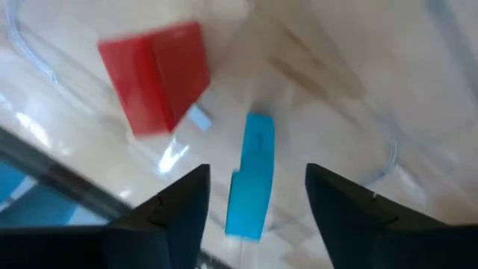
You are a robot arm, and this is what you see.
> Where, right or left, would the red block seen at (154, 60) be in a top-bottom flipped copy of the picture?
left
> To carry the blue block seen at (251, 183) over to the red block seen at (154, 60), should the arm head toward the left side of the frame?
yes
